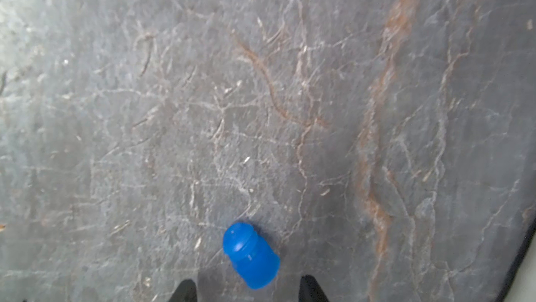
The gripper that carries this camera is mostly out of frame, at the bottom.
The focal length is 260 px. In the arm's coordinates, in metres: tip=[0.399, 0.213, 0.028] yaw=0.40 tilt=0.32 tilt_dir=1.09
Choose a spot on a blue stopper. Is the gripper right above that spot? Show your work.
Blue stopper: pixel (256, 261)
Spot straight below the gripper: (235, 268)
Offset right in the image ≈ 0.005 m
Offset up in the image ≈ 0.011 m
Image right, in the arm's axes = (cos(yaw), sin(yaw)) = (cos(0.40), sin(0.40)) = (0.921, 0.389)
Image up, in the arm's axes = (-sin(yaw), cos(yaw)) = (-0.389, 0.921)
Move = offset right × image right + offset up × image up = 0.005 × (0.921, 0.389) + 0.011 × (-0.389, 0.921) = (0.000, 0.012) m
Target = tip + move = (0.399, 0.213) + (0.000, 0.012) = (0.399, 0.225) m
Distance to move = √(0.000² + 0.012²) = 0.012 m
Lined up (within 0.02 m)? 0.012 < 0.02, so yes
